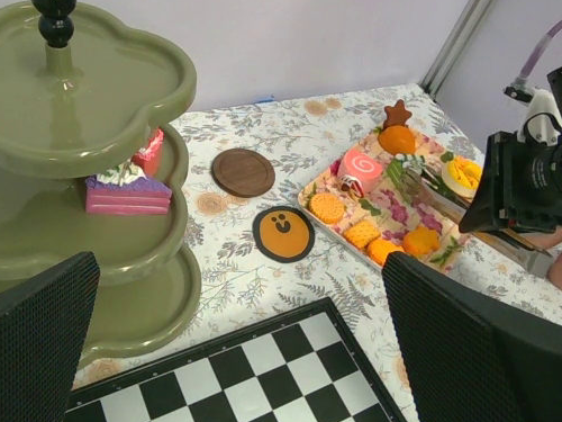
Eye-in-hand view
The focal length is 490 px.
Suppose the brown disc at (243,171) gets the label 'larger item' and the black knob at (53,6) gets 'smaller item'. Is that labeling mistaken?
no
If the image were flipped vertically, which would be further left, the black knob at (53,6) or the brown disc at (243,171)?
the black knob
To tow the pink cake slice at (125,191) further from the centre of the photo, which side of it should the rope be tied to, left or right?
left
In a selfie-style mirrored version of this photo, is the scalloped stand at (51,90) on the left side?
no
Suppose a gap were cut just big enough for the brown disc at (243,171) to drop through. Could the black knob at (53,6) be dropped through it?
yes
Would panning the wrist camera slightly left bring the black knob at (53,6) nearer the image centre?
yes
